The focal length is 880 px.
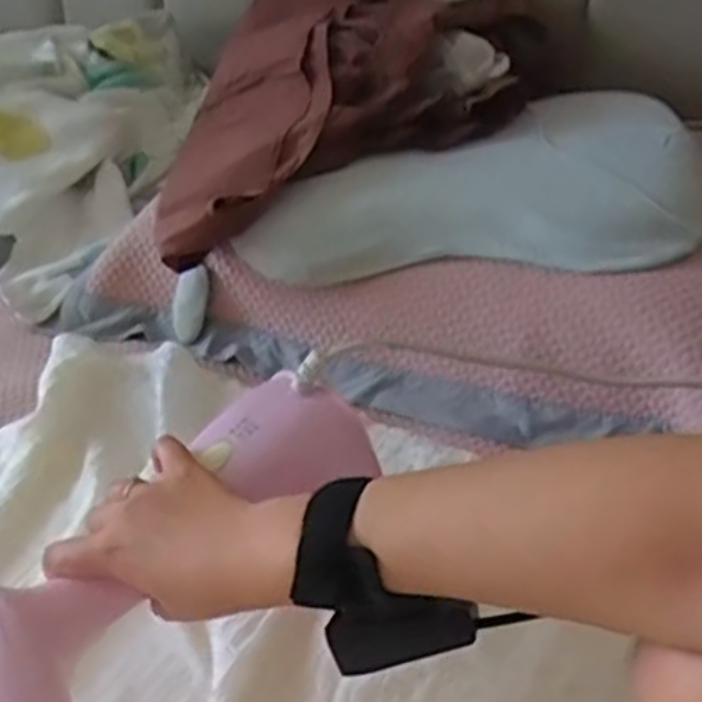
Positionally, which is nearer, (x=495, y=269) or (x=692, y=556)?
(x=692, y=556)

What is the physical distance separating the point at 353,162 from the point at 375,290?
0.109 m

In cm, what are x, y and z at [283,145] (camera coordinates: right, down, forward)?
(-5.7, -17.2, 74.3)

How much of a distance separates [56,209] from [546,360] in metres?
0.524

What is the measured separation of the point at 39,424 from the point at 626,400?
45.3 cm

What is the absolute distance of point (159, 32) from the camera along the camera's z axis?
0.998 metres

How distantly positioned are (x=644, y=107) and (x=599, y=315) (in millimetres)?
189

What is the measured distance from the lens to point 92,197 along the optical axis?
0.905m

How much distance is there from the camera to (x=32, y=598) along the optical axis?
0.421 meters

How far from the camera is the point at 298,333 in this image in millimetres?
774

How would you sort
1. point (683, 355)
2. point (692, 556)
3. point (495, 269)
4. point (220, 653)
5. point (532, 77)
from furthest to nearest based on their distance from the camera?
1. point (532, 77)
2. point (495, 269)
3. point (683, 355)
4. point (220, 653)
5. point (692, 556)

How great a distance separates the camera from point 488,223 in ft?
2.320

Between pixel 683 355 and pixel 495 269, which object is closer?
pixel 683 355

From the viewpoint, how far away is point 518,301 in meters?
0.685

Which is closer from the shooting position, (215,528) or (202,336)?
(215,528)

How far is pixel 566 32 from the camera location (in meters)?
0.853

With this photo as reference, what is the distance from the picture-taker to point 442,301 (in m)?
0.709

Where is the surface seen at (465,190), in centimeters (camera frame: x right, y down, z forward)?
(9.2, -12.9, 71.4)

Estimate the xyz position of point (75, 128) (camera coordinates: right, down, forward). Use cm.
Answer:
(-27.7, -22.3, 88.5)

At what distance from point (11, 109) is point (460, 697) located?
694 mm

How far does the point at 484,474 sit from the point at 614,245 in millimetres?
377

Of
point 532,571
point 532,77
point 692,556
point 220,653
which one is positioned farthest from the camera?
point 532,77

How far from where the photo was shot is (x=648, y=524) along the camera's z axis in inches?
11.77
